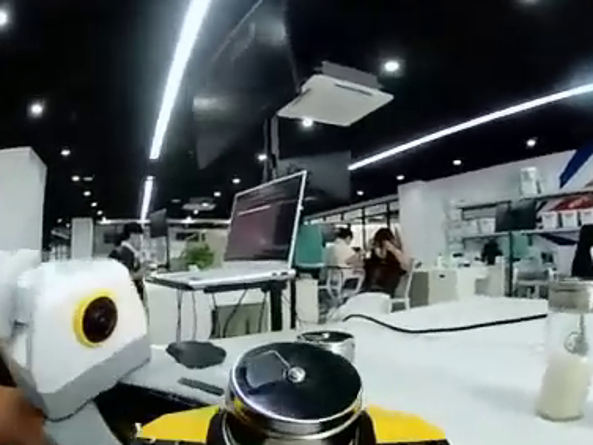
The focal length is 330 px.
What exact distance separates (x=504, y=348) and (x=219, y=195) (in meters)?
5.682

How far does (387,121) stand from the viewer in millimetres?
4507

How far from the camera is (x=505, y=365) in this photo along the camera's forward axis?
0.350 m

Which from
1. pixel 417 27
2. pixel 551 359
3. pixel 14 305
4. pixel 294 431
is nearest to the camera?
pixel 294 431

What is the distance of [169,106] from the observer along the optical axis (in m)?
3.184

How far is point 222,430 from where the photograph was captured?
9.4 centimetres

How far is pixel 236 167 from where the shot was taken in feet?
17.263

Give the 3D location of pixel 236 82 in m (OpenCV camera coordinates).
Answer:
(-0.164, -0.397, 0.873)

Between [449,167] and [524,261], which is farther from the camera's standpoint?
[449,167]

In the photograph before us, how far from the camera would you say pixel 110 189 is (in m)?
5.999

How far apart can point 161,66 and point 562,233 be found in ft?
18.237

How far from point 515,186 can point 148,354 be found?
5.815 meters

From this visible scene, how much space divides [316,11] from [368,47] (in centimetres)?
71.6

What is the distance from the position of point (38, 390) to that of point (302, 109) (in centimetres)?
366.3

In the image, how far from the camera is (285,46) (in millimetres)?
680

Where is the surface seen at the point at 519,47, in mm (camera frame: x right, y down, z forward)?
(2223, -1845, 2473)

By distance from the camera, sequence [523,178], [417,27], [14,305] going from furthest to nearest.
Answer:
[523,178] > [417,27] > [14,305]

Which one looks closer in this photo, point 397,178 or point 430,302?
point 430,302

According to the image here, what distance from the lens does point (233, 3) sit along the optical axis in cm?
226.0

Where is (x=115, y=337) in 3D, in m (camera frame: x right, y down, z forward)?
(-0.087, 0.053, 0.137)

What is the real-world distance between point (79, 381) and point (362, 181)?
607.9 cm

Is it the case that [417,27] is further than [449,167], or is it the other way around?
[449,167]

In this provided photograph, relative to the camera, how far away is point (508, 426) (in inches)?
7.90
